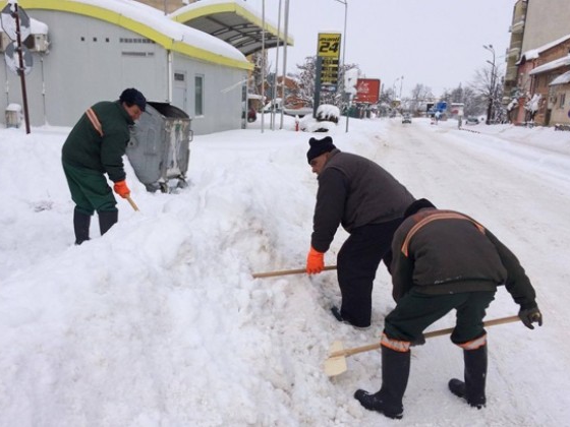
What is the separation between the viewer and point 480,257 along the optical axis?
8.83 ft

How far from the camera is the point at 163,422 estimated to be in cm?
238

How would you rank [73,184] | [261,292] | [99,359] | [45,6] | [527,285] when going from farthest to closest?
1. [45,6]
2. [73,184]
3. [261,292]
4. [527,285]
5. [99,359]

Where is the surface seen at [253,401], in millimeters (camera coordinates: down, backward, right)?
(1070, -2701, -177)

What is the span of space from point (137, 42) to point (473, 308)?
12.3m

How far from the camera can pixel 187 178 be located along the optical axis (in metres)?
8.82

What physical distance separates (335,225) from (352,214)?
0.19 meters

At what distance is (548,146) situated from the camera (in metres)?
27.1

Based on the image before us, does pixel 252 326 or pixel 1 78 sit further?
pixel 1 78

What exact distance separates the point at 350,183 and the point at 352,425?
1754 millimetres

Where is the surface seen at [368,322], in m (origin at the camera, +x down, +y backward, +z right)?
(0.92, -4.00, 0.70)

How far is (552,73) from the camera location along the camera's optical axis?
46.2 meters

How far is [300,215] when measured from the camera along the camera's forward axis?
6912 millimetres

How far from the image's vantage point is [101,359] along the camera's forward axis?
7.91 feet

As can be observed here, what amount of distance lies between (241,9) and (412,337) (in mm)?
18006

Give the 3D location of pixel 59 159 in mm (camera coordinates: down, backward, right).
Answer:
(-907, -7793, -3752)

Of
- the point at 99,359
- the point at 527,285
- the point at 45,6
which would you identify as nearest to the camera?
the point at 99,359

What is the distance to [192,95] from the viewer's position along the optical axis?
48.0ft

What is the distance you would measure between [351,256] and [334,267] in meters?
0.34

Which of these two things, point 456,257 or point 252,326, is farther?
point 252,326

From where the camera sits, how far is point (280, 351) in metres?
3.18

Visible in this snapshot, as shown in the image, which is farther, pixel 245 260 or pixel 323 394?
pixel 245 260

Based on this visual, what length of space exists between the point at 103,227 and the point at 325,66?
22.9 m
